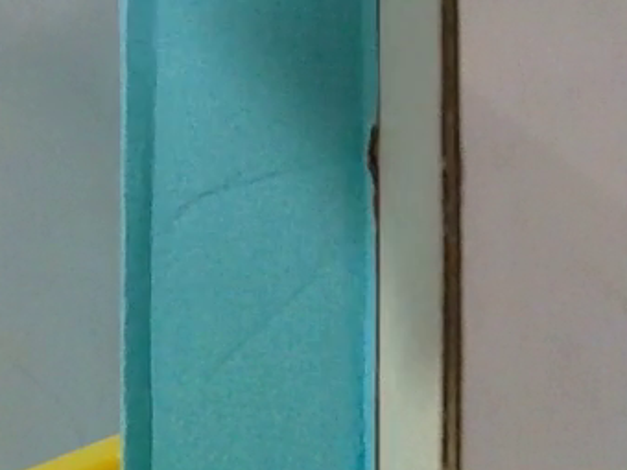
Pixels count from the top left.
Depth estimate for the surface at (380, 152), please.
approx. 6.4 centimeters
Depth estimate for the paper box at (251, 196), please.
approx. 6.4 centimeters
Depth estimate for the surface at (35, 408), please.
approx. 17.7 centimeters
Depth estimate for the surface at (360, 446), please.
approx. 6.4 centimeters
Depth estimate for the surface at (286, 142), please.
approx. 6.4 centimeters
